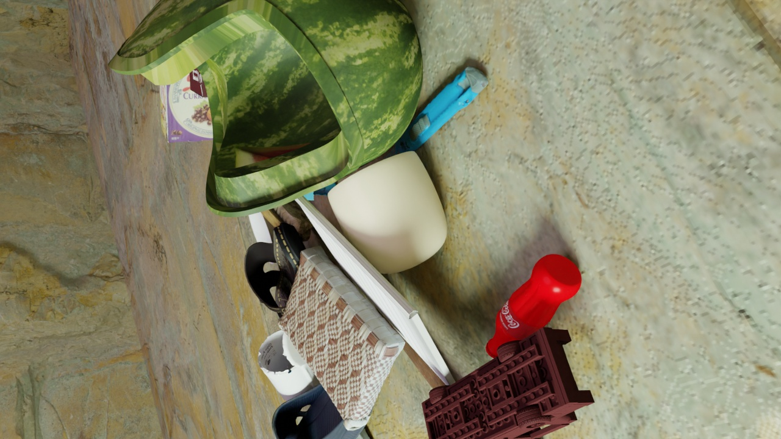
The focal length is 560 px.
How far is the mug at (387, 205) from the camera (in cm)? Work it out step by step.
Endpoints: (369, 165), (418, 265)
Actual size ≈ 11.0 cm
Apparent size = √((418 − 369)² + (265 − 165)²) = 111 px
Distance from the camera = focal length × actual size ÷ apparent size = 560 × 11.0 ÷ 111 = 55.5 cm
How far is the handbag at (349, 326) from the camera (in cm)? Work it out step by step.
Endpoints: (315, 247), (350, 429)
Actual size ≈ 21.1 cm
Apparent size = √((350 − 315)² + (429 − 247)²) = 185 px
Distance from the camera = focal length × actual size ÷ apparent size = 560 × 21.1 ÷ 185 = 63.9 cm
